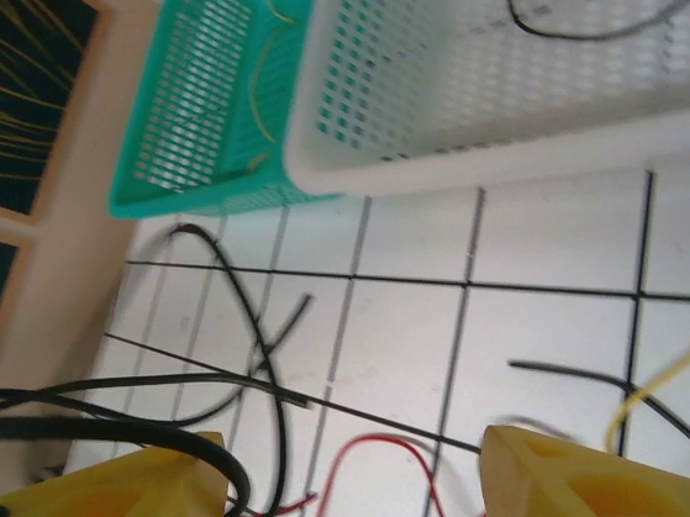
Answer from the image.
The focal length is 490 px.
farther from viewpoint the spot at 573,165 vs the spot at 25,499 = the spot at 573,165
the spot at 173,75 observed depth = 0.53 meters
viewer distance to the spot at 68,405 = 0.61 meters
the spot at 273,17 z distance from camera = 0.58 meters
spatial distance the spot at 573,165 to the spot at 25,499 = 0.20 meters
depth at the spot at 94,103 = 0.69 meters
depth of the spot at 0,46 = 0.61 meters
